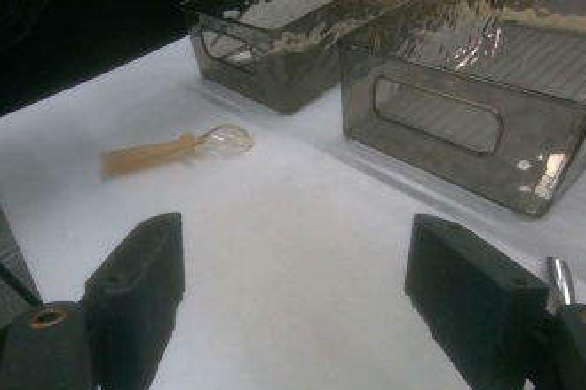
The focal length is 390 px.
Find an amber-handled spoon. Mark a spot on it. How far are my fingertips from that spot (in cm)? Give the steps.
Where the fingertips would meet: at (291, 235), depth ≈ 11.2 cm
Amber-handled spoon: at (228, 137), depth ≈ 33.9 cm
Forward = object depth − fingertip depth = 33.9 − 11.2 = 22.7 cm
Right of the fingertips ≈ -3.7 cm
Down from the fingertips ≈ -7.3 cm
Straight-line distance = √(forward² + right² + down²) = √(22.7² + (-3.7)² + (-7.3)²) = 24.1 cm
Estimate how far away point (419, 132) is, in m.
0.247
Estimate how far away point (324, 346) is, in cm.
19.2
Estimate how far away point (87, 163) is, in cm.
34.6
